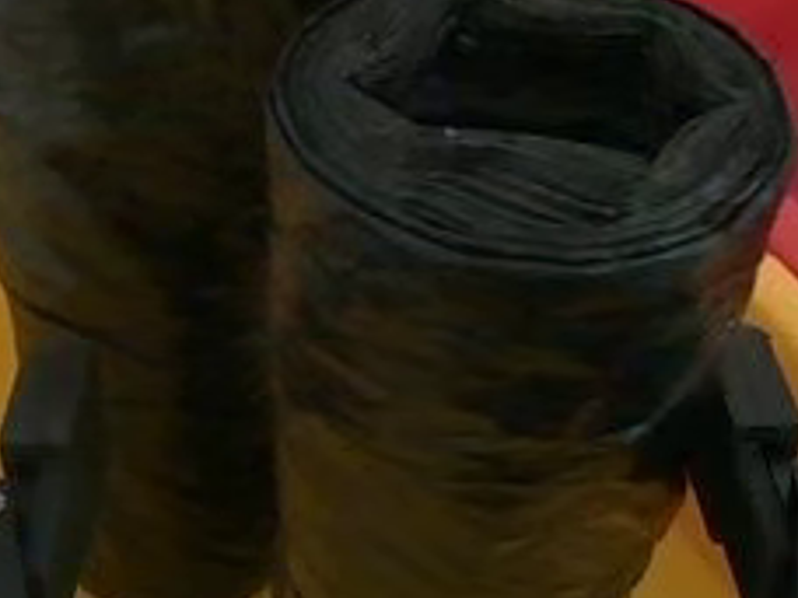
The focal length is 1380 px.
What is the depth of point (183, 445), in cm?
21.4
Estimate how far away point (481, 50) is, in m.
0.135
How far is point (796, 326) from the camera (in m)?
0.232
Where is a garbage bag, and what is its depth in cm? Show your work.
Position in the image: (533, 159)
Edges: (271, 314), (740, 314)
Apparent span = 740 − 271 = 469 px
True span ≈ 4.4 cm
Depth = focal length × true span / apparent span = 1380 × 4.4 / 469 = 12.9 cm
